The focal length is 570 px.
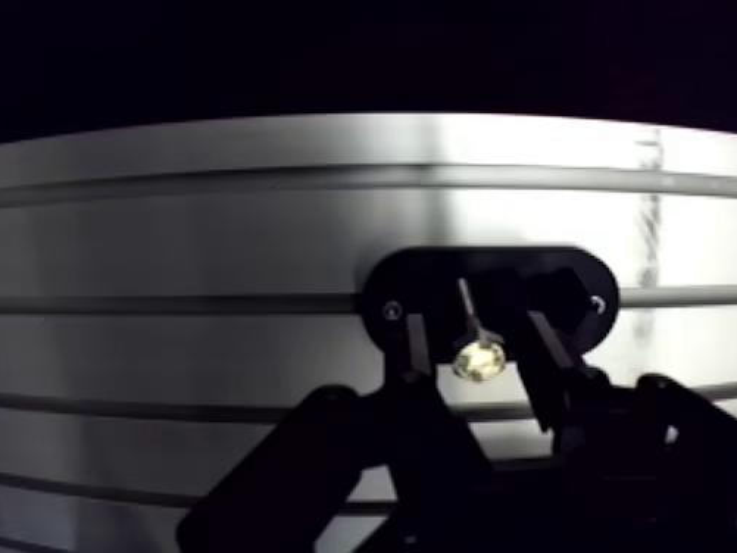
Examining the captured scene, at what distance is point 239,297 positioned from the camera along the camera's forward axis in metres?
0.228

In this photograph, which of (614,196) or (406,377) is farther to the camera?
(614,196)

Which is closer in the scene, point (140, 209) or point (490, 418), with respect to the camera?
point (140, 209)

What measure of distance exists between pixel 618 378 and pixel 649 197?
0.081 m

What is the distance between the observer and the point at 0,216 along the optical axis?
0.708 feet

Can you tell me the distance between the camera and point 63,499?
251mm

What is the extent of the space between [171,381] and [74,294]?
58 mm

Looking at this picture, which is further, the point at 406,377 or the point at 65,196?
the point at 65,196

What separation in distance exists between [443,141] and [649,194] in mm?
90

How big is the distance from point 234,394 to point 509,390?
118 millimetres

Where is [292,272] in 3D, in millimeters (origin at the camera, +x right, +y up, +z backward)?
(-30, 1, -222)

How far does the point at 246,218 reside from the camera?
217mm

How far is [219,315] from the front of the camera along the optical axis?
0.227 meters

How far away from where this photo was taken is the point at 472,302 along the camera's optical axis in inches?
7.75

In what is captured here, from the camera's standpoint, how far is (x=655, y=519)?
0.252 ft

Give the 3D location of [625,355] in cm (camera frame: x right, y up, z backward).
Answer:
(11.4, -3.5, -23.0)

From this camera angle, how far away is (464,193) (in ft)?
0.701

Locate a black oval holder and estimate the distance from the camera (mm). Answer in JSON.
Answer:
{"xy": [552, 281], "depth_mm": 211}
